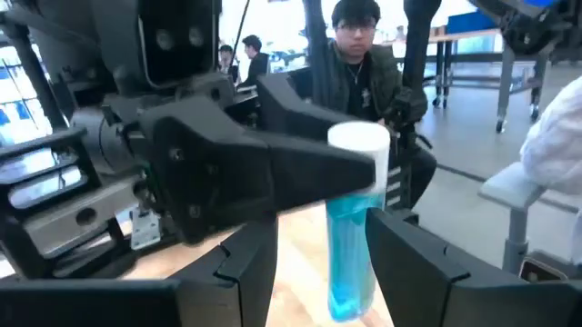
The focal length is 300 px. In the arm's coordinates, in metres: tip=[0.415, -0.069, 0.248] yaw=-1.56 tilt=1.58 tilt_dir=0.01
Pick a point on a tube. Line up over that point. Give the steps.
Tube: pixel (353, 245)
Where the gripper would land: (320, 217)
Gap right in the picture ~ 0.010 m
Gap up in the picture ~ 0.001 m
Picture right, in the arm's axes = (cos(yaw), sin(yaw)) = (cos(-1.56), sin(-1.56)) = (0.011, -1.000)
Picture up, in the arm's axes = (-sin(yaw), cos(yaw)) = (1.000, 0.011)
Move = gap right * picture right + gap up * picture up = 0.010 * (0.011, -1.000) + 0.001 * (1.000, 0.011) = (0.001, -0.010) m
Target = tip + move = (0.415, -0.069) + (0.001, -0.010) = (0.416, -0.079) m
Length of the move = sqrt(0.001**2 + (-0.010)**2) = 0.010 m
Lined up to begin with (within 0.02 m)? 0.010 < 0.02, so yes
